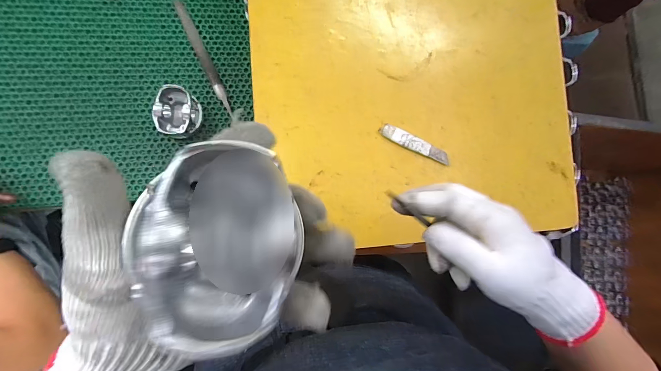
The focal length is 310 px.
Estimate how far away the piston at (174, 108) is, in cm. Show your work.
Opposite edges: (176, 84), (176, 138)
Real span ≈ 9.5 cm
Apparent span = 138 − 84 = 54 px
Distance from the camera = focal length × real span / apparent span = 310 × 9.5 / 54 = 54.5 cm
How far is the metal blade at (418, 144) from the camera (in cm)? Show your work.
Opposite edges: (380, 127), (449, 162)
Real span ≈ 11.4 cm
Apparent span = √((449 − 380)² + (162 − 127)²) = 77 px
Distance from the camera = focal length × real span / apparent span = 310 × 11.4 / 77 = 45.9 cm
